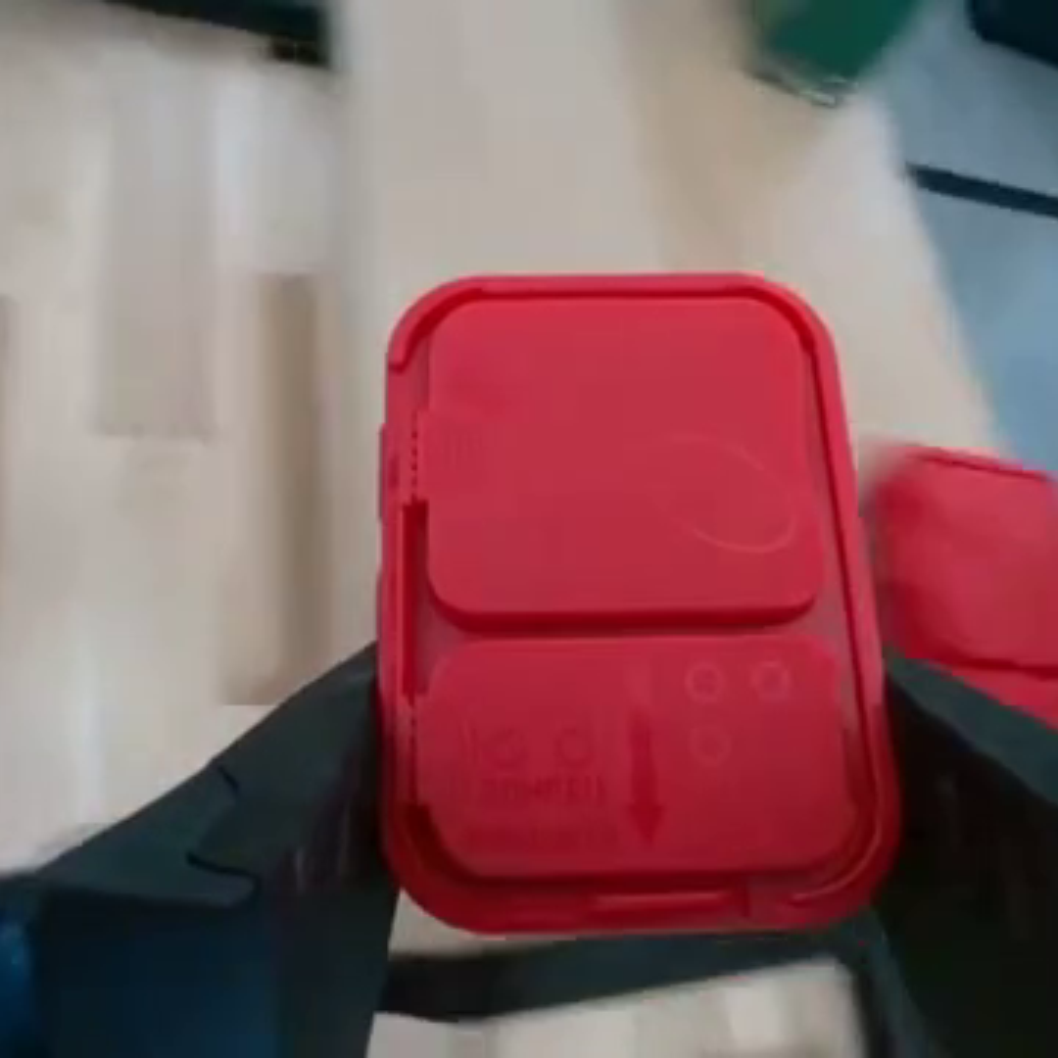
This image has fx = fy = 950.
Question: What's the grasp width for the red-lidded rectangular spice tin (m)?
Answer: 0.046

